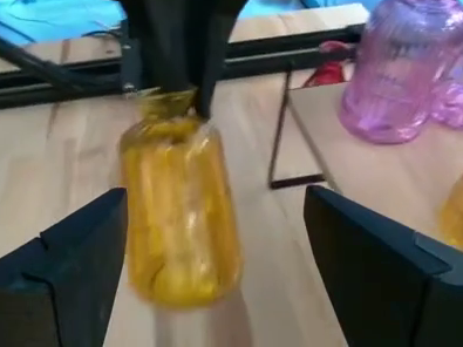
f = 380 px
[request] From the camera's view, which side of the gripper is the pink vase at (415, 29) on, left or right?
[reply] right
[request] Viewing this photo on a small screen that starts at the top and scrolls down, which of the pink vase at (415, 29) or the yellow vase at (183, 242) comes into view last?
[reply] the yellow vase
[request] After rotating the frame by 180°, which direction from the pink vase at (415, 29), left or right, would you look to find the yellow vase at (183, 242)?
[reply] right
